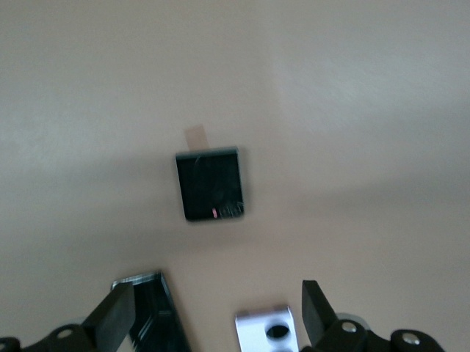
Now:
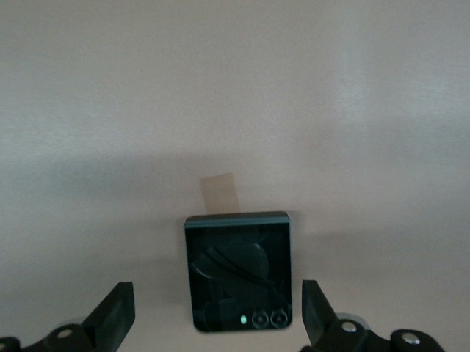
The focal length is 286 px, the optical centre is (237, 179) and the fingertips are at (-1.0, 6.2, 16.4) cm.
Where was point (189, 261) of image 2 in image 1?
[180, 178]
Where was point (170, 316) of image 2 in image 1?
[170, 222]
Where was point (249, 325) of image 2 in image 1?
[218, 215]
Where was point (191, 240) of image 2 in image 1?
[180, 165]
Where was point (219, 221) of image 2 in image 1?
[195, 152]
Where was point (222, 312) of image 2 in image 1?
[201, 207]
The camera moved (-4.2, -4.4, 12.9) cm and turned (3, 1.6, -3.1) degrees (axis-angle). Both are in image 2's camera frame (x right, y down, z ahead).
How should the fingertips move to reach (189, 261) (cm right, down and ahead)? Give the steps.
Same point in image 1: (180, 178)
Lens distortion: small
Corrected for the turn = (180, 178) rotated by (-3, -1.6, 3.1) degrees = (171, 190)
Shift in y = 190 − 261 = -71 px
Pixels from centre = 190 − 179 = 11 px
Depth = (focal length × move down − pixels from centre × move ahead) / shift = (286 × (-4.4) − 11 × 12.9) / (-71) = (-1258.4 − 141.9) / (-71) = -1400.3 / (-71) = 19.7 cm
Right of the camera = (x − centre x) × depth / focal length = (189 − 237) × 19.7 / 286 = -3.3 cm
Down from the camera = (y − centre y) × depth / focal length = (261 − 179) × 19.7 / 286 = 5.6 cm
Offset = (right, down, depth) − fingertips = (-3.3, 5.6, 19.7) − (-1.0, 6.2, 16.4) = (-2.3, -0.6, 3.3) cm
Between the fingers? no
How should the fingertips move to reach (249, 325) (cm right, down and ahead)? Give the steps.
Same point in image 1: (218, 215)
Lens distortion: small
Corrected for the turn = (218, 215) rotated by (-3, -1.6, 3.1) degrees = (207, 229)
Shift in y = 229 − 325 = -96 px
Pixels from centre = 229 − 179 = 50 px
Depth = (focal length × move down − pixels from centre × move ahead) / shift = (286 × (-4.4) − 50 × 12.9) / (-96) = (-1258.4 − 645) / (-96) = -1903.4 / (-96) = 19.8 cm
Right of the camera ≈ 0.8 cm
Down from the camera ≈ 10.3 cm
Offset = (right, down, depth) − fingertips = (0.8, 10.3, 19.8) − (-1.0, 6.2, 16.4) = (1.8, 4.1, 3.4) cm
Between the fingers? no
